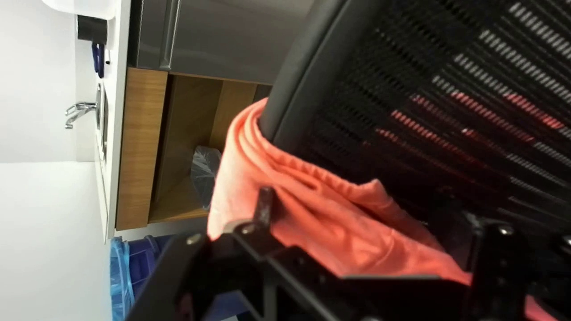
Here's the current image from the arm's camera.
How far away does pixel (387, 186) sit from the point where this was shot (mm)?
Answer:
163
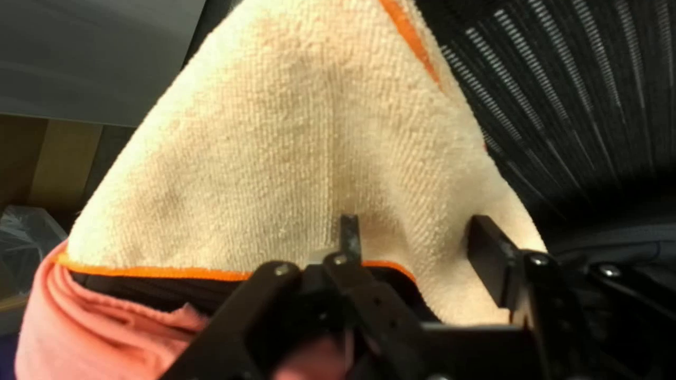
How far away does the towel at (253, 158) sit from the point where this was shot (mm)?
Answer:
143
